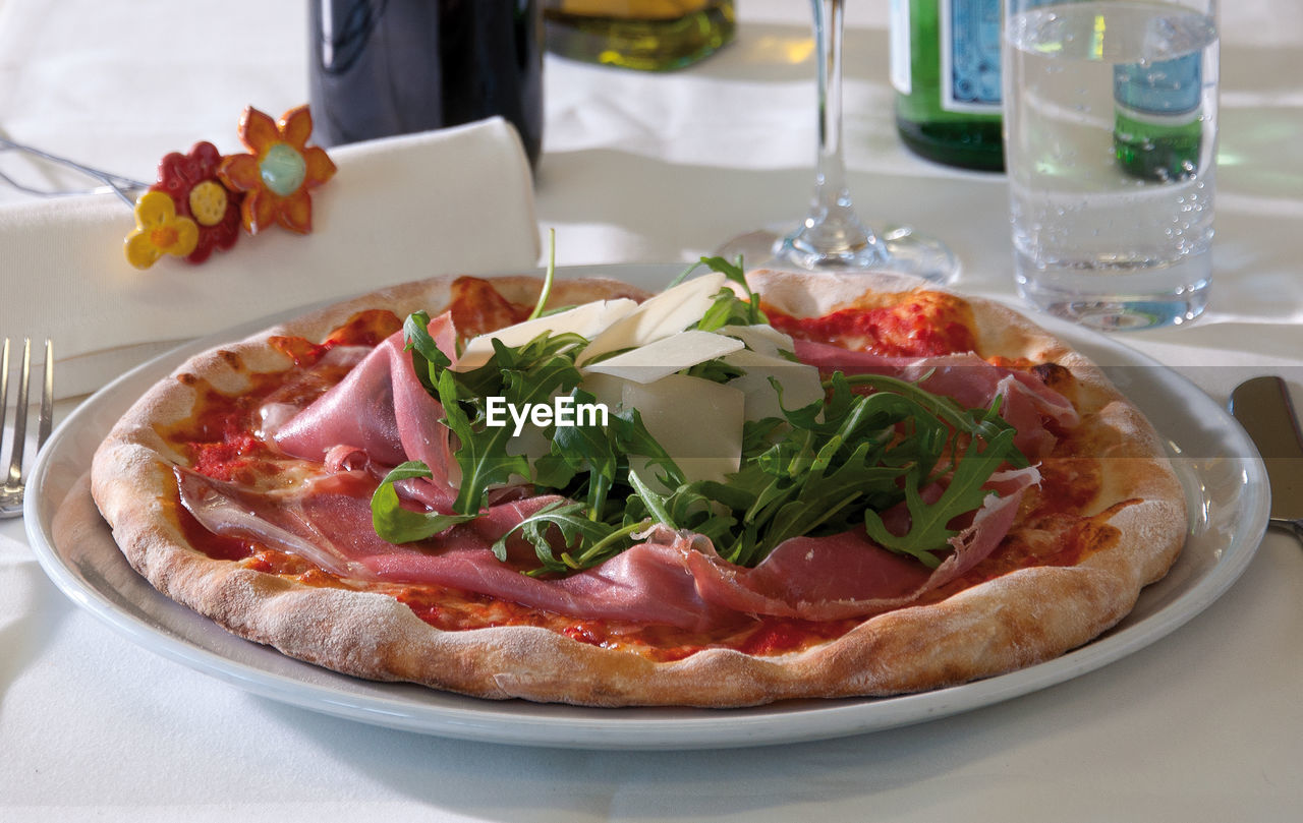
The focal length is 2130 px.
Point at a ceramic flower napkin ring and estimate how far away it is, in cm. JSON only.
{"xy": [229, 191], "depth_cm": 72.5}
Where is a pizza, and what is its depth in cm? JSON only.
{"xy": [646, 487], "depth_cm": 53.6}
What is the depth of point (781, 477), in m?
0.54
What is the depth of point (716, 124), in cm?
96.9
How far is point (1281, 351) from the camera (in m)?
0.70
